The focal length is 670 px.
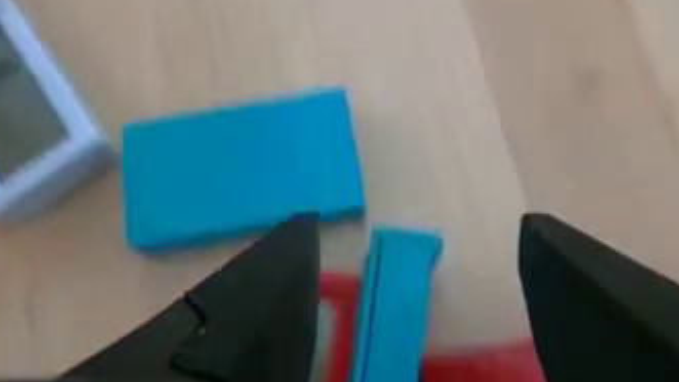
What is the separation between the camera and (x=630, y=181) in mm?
182

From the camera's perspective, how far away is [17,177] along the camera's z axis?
181 millimetres

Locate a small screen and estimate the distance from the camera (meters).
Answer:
[5, 122], 0.187 meters

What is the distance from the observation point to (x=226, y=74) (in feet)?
0.648

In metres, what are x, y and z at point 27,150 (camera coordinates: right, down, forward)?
(-0.084, -0.011, 0.184)

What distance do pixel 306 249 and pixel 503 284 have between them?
99mm

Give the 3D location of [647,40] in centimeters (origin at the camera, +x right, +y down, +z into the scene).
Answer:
(9.2, -4.5, 19.2)

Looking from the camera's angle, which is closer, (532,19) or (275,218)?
(275,218)

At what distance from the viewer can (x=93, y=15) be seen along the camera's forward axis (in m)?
0.206

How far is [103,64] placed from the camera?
0.660 feet

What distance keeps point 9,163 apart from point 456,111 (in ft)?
0.408

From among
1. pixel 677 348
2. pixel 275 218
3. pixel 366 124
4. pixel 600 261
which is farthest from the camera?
pixel 366 124

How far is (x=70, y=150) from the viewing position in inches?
7.09

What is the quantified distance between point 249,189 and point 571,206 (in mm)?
87

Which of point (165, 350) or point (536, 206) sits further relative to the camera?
point (536, 206)

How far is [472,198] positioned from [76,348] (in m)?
0.112

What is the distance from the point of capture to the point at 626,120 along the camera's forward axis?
0.186m

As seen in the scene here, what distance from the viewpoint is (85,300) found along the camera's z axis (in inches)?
7.23
